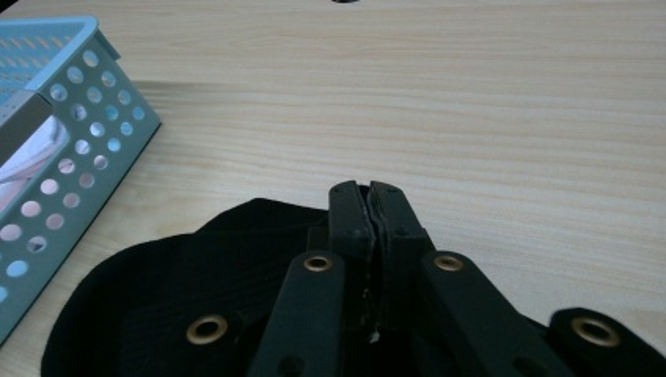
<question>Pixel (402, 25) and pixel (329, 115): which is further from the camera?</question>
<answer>pixel (402, 25)</answer>
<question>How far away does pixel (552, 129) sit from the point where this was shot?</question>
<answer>7.6 inches</answer>
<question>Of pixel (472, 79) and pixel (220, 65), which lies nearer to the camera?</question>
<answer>pixel (472, 79)</answer>
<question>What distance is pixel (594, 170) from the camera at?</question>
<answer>6.9 inches</answer>
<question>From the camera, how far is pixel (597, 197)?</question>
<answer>6.6 inches</answer>
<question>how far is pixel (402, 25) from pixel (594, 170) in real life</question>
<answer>7.0 inches</answer>
